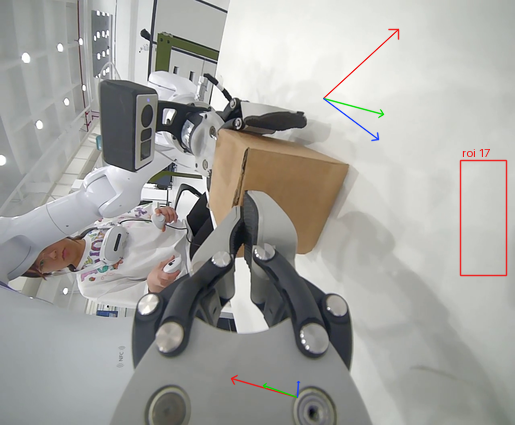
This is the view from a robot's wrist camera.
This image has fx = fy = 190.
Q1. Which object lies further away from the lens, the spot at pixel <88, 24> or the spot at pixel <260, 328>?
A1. the spot at pixel <88, 24>

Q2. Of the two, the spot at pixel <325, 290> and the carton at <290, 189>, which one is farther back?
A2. the spot at pixel <325, 290>

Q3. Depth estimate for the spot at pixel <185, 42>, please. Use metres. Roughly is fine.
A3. 0.71 m

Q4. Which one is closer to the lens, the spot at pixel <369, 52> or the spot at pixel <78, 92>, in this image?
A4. the spot at pixel <369, 52>

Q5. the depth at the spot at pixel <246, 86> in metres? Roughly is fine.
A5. 0.32 m

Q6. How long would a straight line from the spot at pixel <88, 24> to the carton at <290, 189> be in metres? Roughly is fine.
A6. 6.65 m

